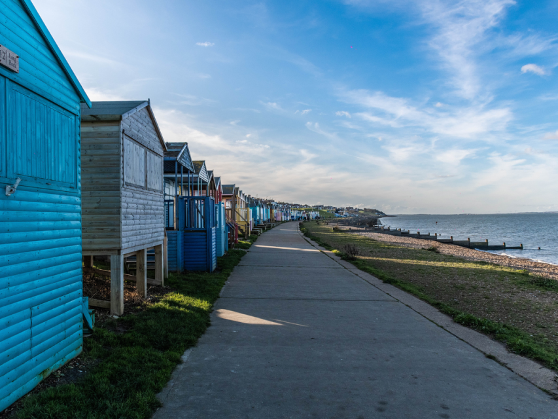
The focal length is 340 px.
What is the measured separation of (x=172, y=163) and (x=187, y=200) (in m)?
1.41

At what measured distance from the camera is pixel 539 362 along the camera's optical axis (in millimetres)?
5084

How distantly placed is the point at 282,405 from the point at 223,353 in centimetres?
162

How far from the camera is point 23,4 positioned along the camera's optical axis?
3.84 meters

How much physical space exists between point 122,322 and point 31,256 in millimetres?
2912

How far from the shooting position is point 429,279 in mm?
12534

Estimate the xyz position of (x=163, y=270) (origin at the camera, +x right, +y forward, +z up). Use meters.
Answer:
(-3.46, 10.08, -1.81)

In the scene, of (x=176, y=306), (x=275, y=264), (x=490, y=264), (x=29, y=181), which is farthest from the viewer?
(x=490, y=264)

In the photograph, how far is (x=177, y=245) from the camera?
11.6 m

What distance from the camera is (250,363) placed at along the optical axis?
4767 mm

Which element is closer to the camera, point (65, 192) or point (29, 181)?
point (29, 181)

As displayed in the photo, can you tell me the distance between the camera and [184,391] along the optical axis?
13.0ft

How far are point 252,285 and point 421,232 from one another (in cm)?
7261

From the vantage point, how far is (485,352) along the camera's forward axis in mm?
5432

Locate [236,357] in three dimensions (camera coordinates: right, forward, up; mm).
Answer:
(-630, 4976, -2169)

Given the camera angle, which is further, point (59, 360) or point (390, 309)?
point (390, 309)

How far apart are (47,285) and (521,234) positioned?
80.1 m

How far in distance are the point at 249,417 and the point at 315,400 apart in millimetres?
802

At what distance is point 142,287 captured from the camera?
8.15 metres

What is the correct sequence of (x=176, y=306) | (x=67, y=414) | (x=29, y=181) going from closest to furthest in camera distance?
(x=67, y=414)
(x=29, y=181)
(x=176, y=306)

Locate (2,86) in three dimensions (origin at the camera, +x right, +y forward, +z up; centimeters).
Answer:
(-296, 357, 131)

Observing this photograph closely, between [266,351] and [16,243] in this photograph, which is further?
[266,351]

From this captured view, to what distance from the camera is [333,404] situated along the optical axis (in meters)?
3.76
